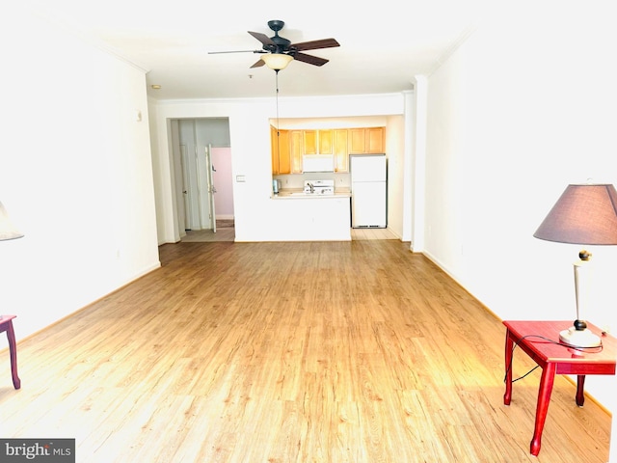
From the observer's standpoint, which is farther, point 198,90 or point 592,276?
point 198,90

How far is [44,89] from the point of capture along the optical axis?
131 inches

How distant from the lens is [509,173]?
305cm

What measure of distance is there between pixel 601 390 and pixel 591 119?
1382 mm

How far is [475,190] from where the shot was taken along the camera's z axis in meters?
3.77

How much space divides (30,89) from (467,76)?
12.9 feet

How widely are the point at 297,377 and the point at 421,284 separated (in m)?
2.42

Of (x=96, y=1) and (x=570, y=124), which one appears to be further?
(x=96, y=1)

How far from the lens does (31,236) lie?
3131 millimetres

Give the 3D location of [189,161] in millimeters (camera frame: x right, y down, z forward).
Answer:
(-2691, -1580, 8922)

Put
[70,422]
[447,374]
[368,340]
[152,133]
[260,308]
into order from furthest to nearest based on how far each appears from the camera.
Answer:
[152,133] → [260,308] → [368,340] → [447,374] → [70,422]

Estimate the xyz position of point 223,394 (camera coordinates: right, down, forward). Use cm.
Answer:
(-48, 92, 222)

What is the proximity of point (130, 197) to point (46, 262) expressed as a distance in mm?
1511

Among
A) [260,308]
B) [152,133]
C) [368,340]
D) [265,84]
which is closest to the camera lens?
[368,340]

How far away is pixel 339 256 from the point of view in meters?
6.03

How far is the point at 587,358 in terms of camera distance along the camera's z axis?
1604mm

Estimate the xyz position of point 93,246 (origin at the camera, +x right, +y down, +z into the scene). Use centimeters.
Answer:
(-215, 15, 395)

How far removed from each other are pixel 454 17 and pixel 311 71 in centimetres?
216

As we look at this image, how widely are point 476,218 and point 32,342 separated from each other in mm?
3897

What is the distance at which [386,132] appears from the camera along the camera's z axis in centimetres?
875

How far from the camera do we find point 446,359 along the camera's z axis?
261 centimetres

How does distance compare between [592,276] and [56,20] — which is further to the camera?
[56,20]

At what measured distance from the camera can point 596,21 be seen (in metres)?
2.00
